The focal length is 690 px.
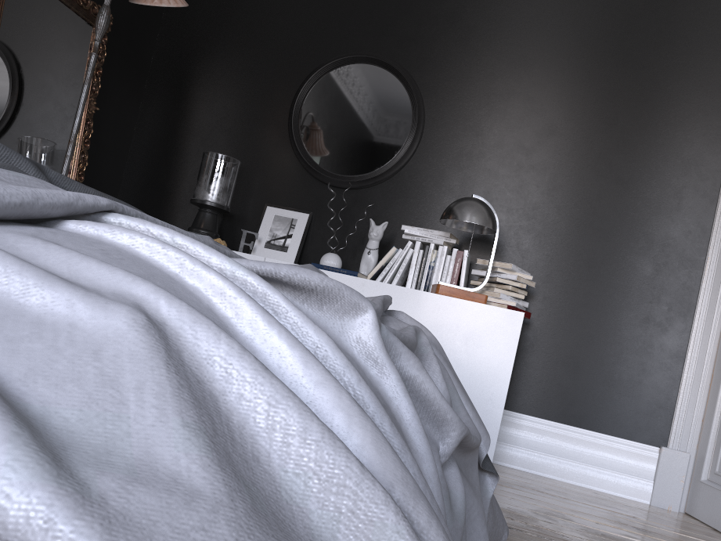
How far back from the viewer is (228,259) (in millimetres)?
923

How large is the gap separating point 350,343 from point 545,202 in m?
3.27

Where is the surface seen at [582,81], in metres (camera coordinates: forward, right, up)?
(4.34, 1.38, 1.18)

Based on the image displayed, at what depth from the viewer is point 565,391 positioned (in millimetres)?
4131

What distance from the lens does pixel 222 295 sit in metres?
0.80

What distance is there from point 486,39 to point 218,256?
4010 millimetres

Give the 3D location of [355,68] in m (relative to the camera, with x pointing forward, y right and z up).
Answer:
(4.66, -0.04, 1.34)

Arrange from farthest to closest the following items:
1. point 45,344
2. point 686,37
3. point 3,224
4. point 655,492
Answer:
point 686,37 > point 655,492 > point 3,224 > point 45,344

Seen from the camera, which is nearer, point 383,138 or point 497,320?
point 497,320

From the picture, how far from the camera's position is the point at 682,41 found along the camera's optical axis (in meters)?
4.24

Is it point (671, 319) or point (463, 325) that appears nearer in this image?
point (463, 325)

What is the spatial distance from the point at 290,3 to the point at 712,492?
13.2ft

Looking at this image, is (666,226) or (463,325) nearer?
(463,325)

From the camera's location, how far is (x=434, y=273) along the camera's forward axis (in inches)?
160

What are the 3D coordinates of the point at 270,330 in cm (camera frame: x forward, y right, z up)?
(78, -10, -7)

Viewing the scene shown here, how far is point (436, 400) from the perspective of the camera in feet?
4.79

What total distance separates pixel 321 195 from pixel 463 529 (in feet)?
11.1

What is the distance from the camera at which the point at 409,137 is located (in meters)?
4.50

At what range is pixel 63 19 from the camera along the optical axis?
4.07 metres

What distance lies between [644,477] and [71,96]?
4.05 metres

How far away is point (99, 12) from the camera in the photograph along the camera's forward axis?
3.43 metres

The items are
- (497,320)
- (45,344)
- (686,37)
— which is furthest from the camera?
(686,37)

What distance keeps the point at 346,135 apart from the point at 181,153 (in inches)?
47.3
